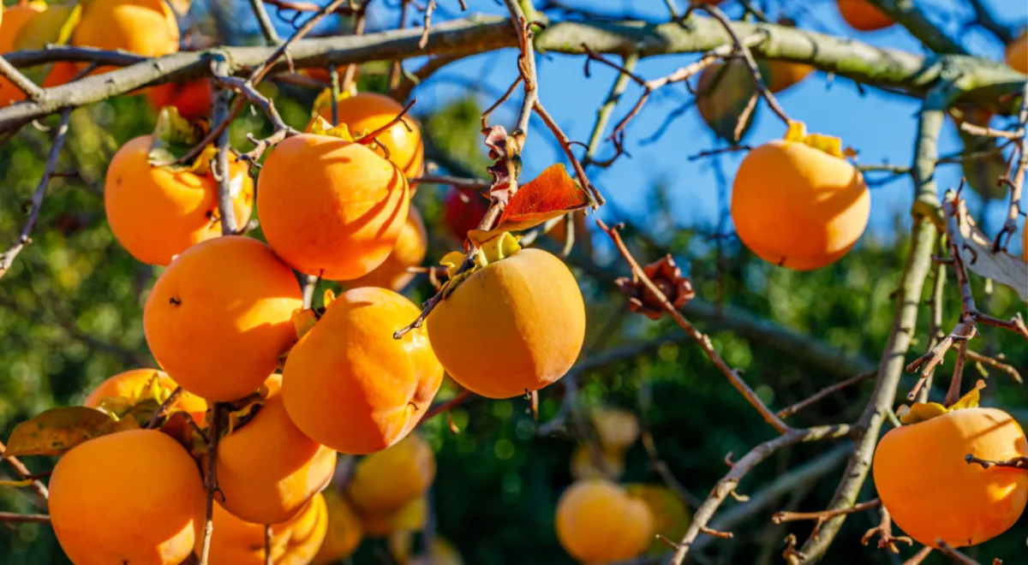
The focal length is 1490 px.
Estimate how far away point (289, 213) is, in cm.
69.2
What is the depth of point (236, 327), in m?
0.689
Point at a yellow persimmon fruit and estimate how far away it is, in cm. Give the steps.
Pixel: (361, 373)
Endpoints: (325, 443), (401, 294)
Size in pixels = √((401 − 325)² + (443 − 294)²) = 167 px
True size ≈ 7.7 cm
Distance from the camera = focal length × true size / size in pixels = 1490 × 7.7 / 167 = 68.7 cm
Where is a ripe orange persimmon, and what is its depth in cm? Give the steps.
Pixel: (221, 315)
Endpoints: (186, 389), (258, 241)
Size in pixels = √((258 − 186)² + (389 − 241)²) = 165 px
True size ≈ 7.7 cm
Distance from the camera = focal length × true size / size in pixels = 1490 × 7.7 / 165 = 69.5 cm
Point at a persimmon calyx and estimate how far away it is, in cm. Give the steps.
Pixel: (937, 407)
Endpoints: (899, 418), (981, 395)
Size in pixels = √((981 − 899)² + (418 − 395)²) = 85 px
True size ≈ 4.0 cm
Distance from the camera = focal length × true size / size in pixels = 1490 × 4.0 / 85 = 70.1 cm
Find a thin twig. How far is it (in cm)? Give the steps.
Pixel: (824, 394)
Endpoints: (778, 415), (875, 371)
Size in pixels = √((875 − 778)² + (415 − 371)²) = 107 px
True size ≈ 5.7 cm
Distance from the camera = focal length × true size / size in pixels = 1490 × 5.7 / 107 = 79.4 cm
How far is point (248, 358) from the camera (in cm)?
69.3
